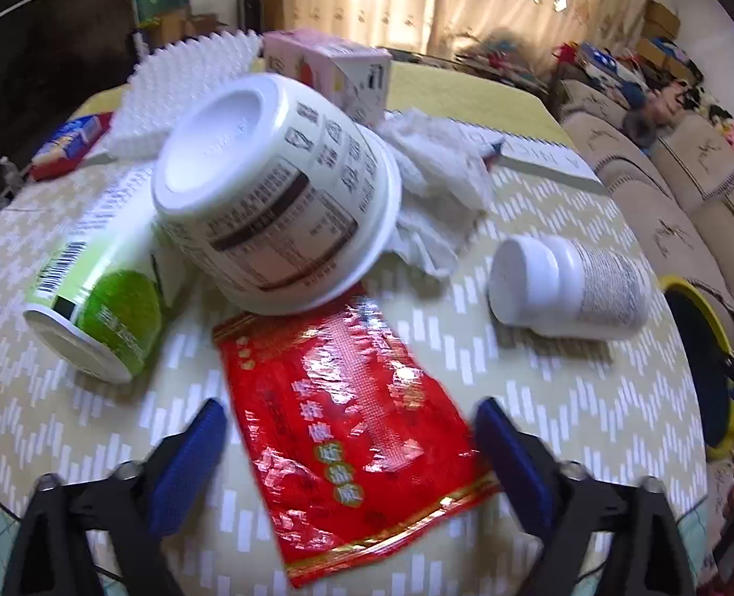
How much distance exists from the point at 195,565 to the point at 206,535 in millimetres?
13

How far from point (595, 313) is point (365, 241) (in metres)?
0.095

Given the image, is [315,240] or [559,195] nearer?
[315,240]

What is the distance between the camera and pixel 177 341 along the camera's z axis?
0.118 m

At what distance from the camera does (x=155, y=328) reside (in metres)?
0.106

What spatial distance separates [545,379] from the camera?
0.125 m

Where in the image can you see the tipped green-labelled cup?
(101,296)

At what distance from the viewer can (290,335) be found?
4.53 inches

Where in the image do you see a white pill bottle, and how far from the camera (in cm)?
(567, 291), 10.4 cm

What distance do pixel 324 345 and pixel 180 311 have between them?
0.224ft

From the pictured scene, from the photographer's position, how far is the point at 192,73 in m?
0.129

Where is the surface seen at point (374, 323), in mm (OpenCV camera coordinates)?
(3, 10, 123)

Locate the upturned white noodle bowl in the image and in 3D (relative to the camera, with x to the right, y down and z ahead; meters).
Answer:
[275,191], at (-0.024, -0.029, 0.081)

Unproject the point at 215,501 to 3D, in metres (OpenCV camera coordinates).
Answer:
(-0.051, 0.069, 0.086)

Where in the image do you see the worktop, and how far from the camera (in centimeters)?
(588, 402), 12.1 centimeters

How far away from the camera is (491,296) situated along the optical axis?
13.9 cm

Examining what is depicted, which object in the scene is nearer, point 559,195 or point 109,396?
point 109,396

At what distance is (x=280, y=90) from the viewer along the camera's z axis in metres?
0.077

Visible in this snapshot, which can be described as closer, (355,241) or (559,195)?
(355,241)

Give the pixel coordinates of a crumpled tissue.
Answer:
[434, 191]

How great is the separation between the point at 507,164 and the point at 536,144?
0.241 feet

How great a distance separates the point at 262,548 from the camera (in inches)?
3.14

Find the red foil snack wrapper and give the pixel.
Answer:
[344,434]
